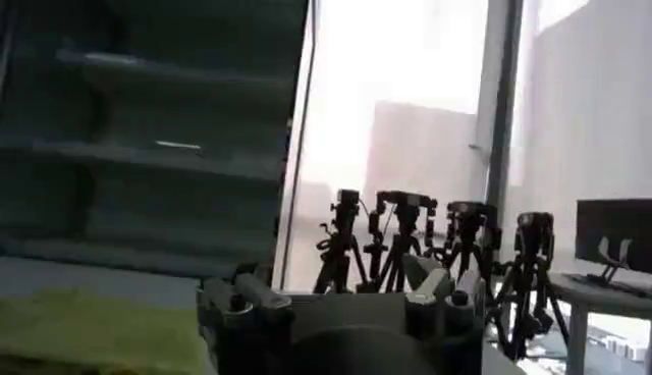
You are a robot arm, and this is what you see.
Camera distance of the spot at [520, 21], in m? Tell me briefly. Its depth is about 1.86 m.
What is the depth value of the spot at [565, 206], in m? Tell me briefly. About 1.85 m from the camera.
What is the depth value of the spot at [148, 129], in m? Tell me briefly. Around 1.58 m.
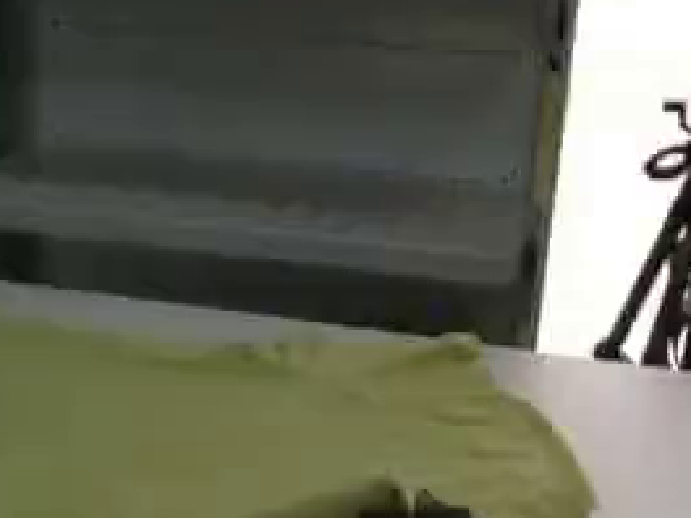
Camera distance of the spot at [561, 268], in m? Tell me briefly. Its depth is about 1.44 m.
What is the depth value of the spot at [226, 64], in m? Tell me briefly. About 1.47 m from the camera.
What is the depth value of the spot at [242, 19], in m? Tell me briefly. Around 1.44 m.
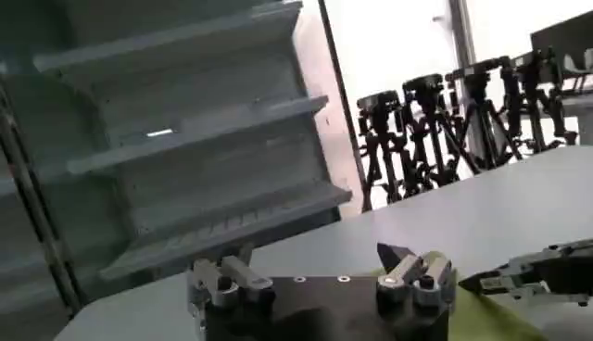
Camera distance of the spot at [301, 18], in m? Tell me briefly. Its depth is about 1.15 m.
What is the depth value of the spot at [220, 26], in m? Tell me briefly. About 1.04 m from the camera.
What is the depth value of the spot at [135, 264], in m? Tell me briefly. Around 1.02 m.
